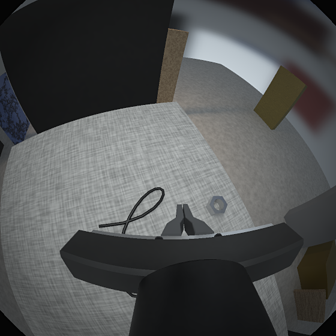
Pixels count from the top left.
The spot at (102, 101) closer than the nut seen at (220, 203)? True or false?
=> False.
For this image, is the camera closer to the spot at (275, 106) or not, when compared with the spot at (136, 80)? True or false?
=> False.
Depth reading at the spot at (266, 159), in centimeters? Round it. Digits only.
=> 159
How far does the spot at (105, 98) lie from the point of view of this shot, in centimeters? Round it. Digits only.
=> 45
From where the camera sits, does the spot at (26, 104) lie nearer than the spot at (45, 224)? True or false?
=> False.
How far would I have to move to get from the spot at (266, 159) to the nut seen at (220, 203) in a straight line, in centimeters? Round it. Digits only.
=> 189
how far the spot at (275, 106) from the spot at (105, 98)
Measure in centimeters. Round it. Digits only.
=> 277
